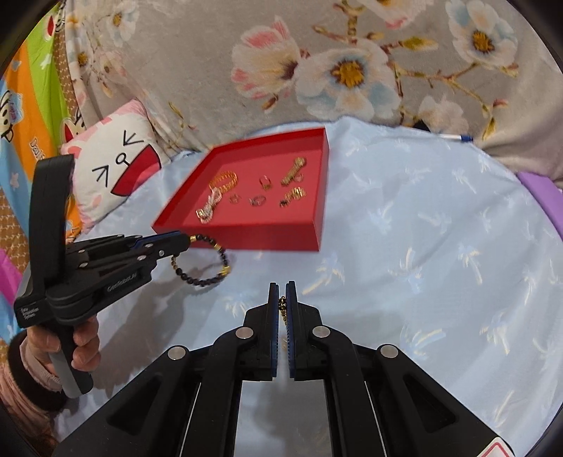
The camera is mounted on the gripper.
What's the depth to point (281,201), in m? Maybe 0.315 metres.
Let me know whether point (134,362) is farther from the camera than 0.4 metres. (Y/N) N.
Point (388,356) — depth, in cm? Maybe 6.2 centimetres.
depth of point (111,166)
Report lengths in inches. 18.6 inches or so.
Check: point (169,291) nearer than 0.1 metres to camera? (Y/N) N.
